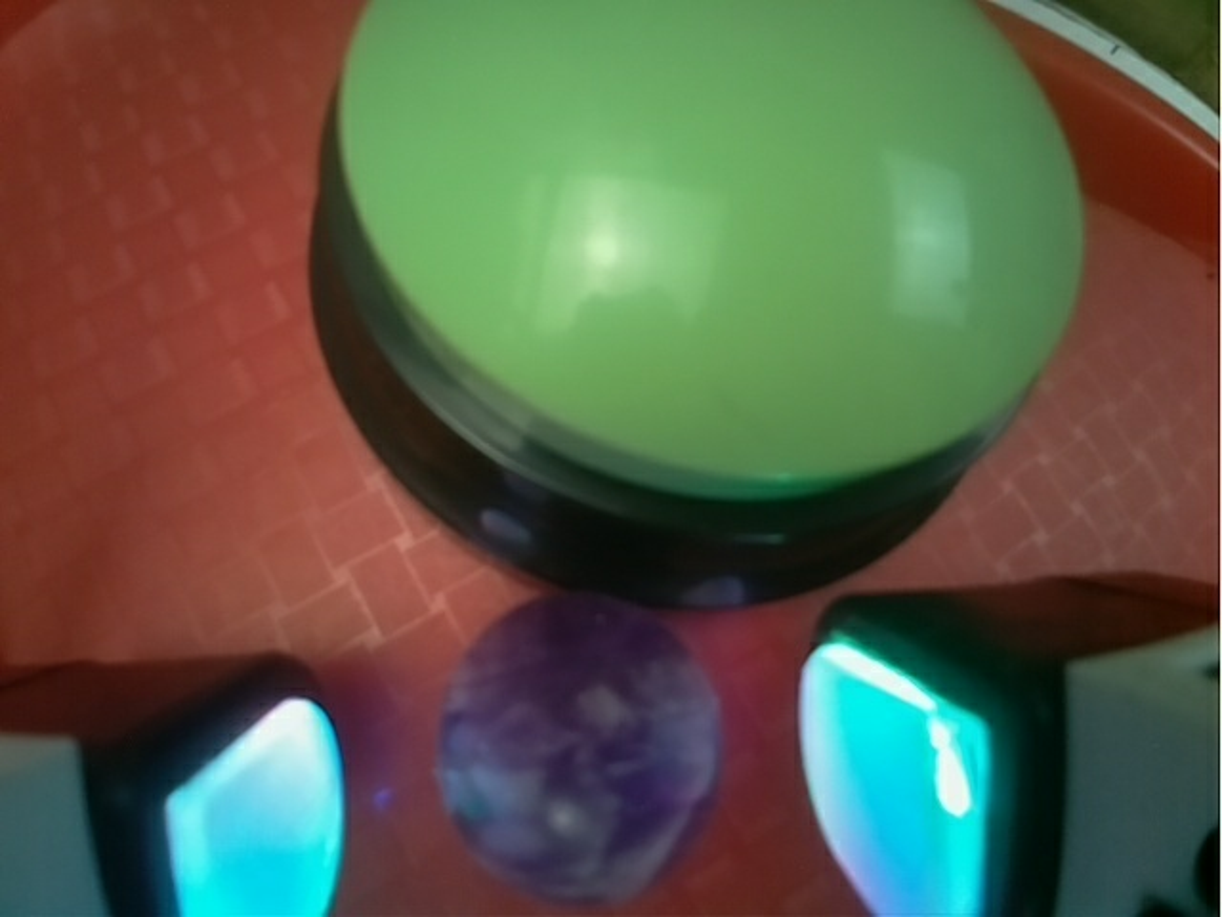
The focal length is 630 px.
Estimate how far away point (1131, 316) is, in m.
0.096
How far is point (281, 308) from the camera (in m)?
0.083
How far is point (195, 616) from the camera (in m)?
0.073
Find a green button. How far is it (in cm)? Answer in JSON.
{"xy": [707, 230], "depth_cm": 4.8}
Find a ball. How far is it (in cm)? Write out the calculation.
Pixel: (579, 747)
Endpoints: (463, 665), (692, 826)
Apparent size = sqrt((692 - 463)^2 + (826 - 665)^2) = 280 px
Real size: about 2.3 cm
Distance from the camera = focal length * real size / apparent size = 630 * 2.3 / 280 = 5.2 cm
